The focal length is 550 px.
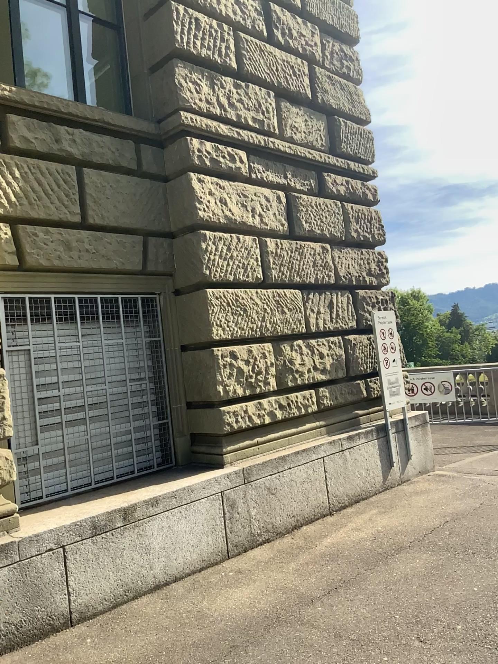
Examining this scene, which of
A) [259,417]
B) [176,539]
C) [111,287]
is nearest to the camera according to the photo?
[176,539]

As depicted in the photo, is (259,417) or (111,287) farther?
(259,417)

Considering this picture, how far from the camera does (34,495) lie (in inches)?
157

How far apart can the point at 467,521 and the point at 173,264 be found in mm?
3261

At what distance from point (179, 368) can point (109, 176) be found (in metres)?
1.72

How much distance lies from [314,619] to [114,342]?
8.61 feet

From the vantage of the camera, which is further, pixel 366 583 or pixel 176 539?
pixel 176 539

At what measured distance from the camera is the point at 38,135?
415cm

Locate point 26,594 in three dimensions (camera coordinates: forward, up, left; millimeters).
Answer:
(3197, -1553, 1281)

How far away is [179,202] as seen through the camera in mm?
4844

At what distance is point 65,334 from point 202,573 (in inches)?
81.5

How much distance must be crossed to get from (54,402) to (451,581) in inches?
119

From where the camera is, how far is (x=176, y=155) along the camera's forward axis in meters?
4.82

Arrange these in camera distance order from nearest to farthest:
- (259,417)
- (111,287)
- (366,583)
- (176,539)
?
(366,583)
(176,539)
(111,287)
(259,417)

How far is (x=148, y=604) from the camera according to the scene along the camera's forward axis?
11.7ft

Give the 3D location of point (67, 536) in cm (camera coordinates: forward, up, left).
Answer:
(343, -131, 112)

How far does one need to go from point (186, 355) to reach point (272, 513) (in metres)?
1.53

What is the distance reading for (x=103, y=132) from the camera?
4504mm

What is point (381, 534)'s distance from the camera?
442 centimetres

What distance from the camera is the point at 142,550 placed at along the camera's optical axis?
12.4 ft

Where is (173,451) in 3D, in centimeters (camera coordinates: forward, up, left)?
(492, -112, 66)

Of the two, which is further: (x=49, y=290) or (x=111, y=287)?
(x=111, y=287)

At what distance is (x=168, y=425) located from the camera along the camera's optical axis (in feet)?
16.2
